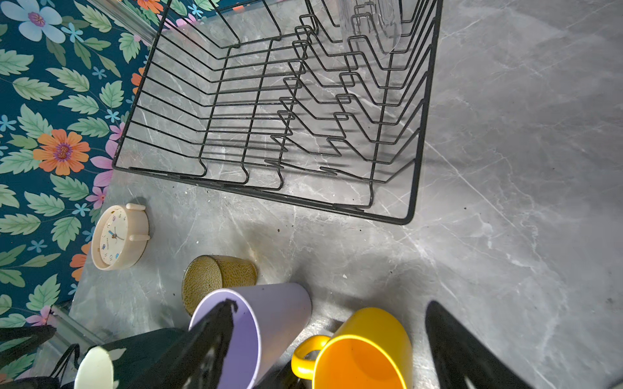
Which of pixel column 130, row 229 and pixel column 431, row 75 is at the front, depth-wise? Answer: pixel column 431, row 75
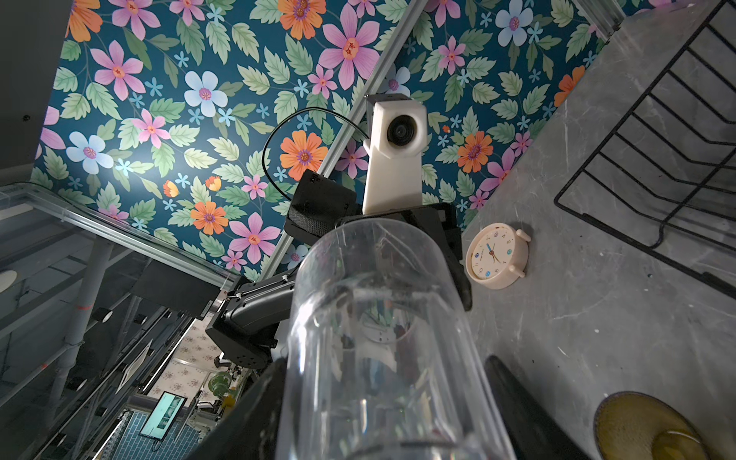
Which of pixel column 602, row 383 and pixel column 478, row 172 is at the front, depth-wise? Answer: pixel column 602, row 383
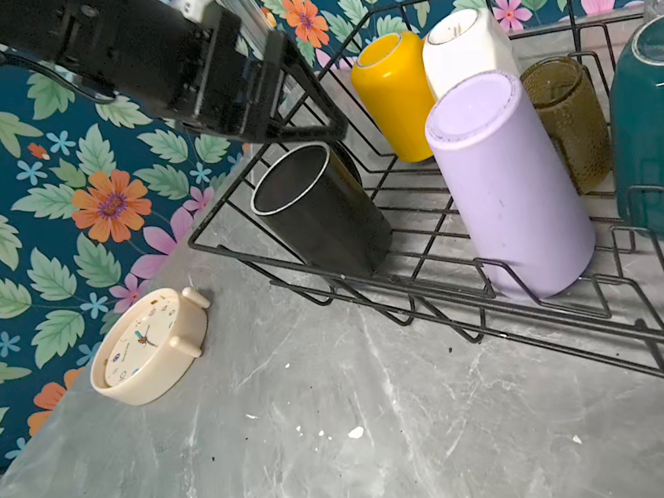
Which of pixel column 55, row 466 and pixel column 419, row 442 is at the front, depth-wise? Answer: pixel column 419, row 442
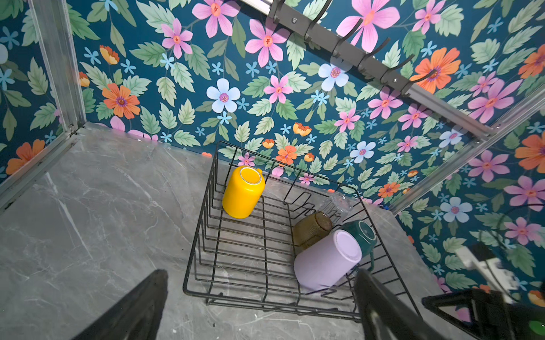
Which of pixel column 205, row 111 and pixel column 310, row 164 is at the front, depth-wise? Answer: pixel column 205, row 111
